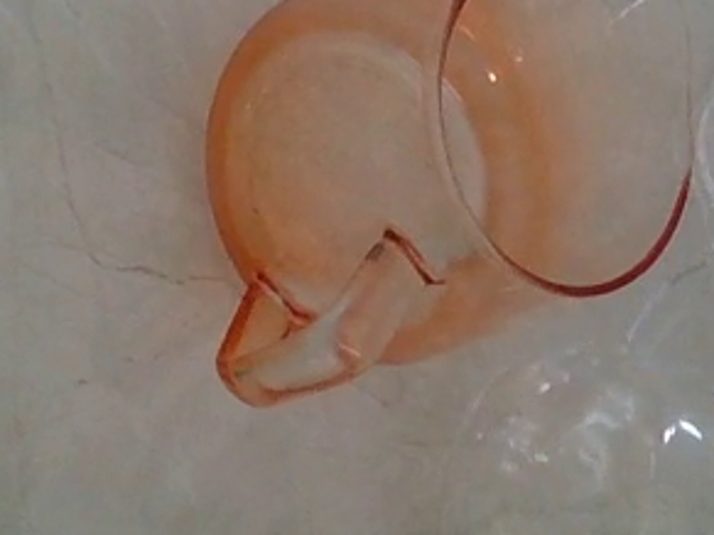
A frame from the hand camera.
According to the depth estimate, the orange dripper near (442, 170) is 0.182 m from the camera.
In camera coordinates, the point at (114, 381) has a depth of 0.232 m.
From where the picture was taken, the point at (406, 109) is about 0.190 m away.
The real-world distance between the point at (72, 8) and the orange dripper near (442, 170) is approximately 0.109 m.
